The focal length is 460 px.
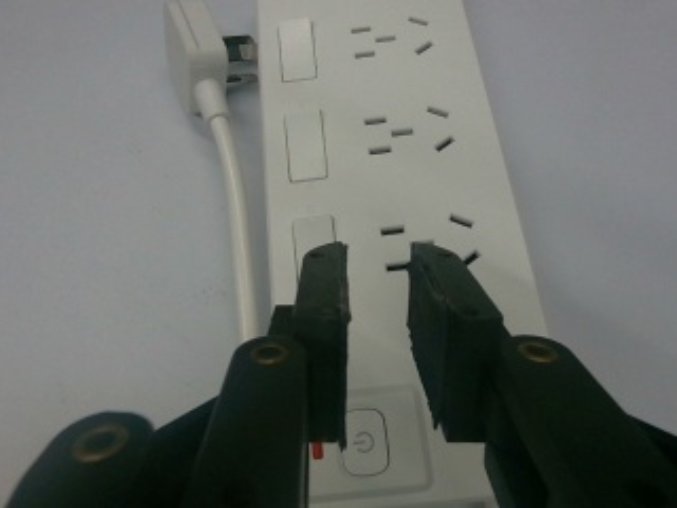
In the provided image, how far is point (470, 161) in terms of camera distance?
0.160 metres

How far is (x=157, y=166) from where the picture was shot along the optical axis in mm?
199

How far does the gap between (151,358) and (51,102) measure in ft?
0.445

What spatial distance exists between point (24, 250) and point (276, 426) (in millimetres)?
181

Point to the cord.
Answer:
(233, 200)

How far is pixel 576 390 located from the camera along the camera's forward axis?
0.209ft

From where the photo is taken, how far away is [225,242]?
184 millimetres

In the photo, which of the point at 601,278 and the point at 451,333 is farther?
the point at 601,278

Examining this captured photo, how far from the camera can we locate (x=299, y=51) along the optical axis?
0.182m

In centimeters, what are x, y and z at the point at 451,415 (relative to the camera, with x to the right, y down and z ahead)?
(1.9, 2.8, 7.9)

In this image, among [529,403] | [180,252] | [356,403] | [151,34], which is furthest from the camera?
[151,34]

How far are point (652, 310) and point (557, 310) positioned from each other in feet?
0.108

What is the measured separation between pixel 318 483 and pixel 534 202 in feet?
0.420

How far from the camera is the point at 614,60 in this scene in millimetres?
197

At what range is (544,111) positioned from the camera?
19.2cm

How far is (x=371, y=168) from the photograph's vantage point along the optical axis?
0.534ft

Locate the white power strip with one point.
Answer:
[388,212]

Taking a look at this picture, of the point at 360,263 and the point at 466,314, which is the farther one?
the point at 360,263

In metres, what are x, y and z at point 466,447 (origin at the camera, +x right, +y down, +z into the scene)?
(0.036, 0.055, 0.130)
